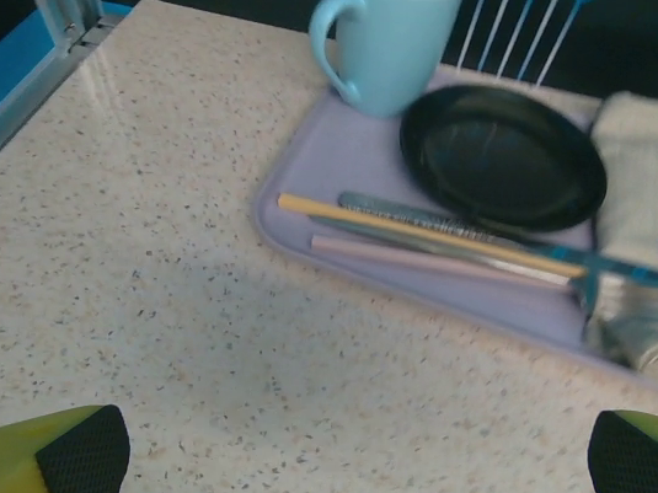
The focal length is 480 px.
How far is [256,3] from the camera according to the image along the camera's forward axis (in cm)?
43.3

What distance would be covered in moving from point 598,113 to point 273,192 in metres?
0.268

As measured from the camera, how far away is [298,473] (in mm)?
221

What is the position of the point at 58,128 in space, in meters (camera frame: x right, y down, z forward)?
(-0.188, -0.082, 0.341)

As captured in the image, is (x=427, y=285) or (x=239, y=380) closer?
(x=239, y=380)

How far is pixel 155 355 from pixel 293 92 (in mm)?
234

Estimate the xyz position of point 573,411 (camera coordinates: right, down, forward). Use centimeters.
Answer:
(13.3, 8.9, 25.0)

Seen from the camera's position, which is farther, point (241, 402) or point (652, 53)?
point (652, 53)

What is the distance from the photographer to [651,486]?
7.4 cm

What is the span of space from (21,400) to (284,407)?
0.411 feet

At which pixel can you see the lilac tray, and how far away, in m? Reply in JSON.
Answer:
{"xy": [326, 197], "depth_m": 0.317}

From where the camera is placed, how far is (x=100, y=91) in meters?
0.368

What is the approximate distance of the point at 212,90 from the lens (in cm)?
38.1

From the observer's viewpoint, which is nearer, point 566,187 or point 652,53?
point 566,187

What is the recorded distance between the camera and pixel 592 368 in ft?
0.865

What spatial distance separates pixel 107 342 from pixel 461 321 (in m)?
0.195

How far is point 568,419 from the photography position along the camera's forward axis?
0.809 ft

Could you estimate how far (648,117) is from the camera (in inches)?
14.07
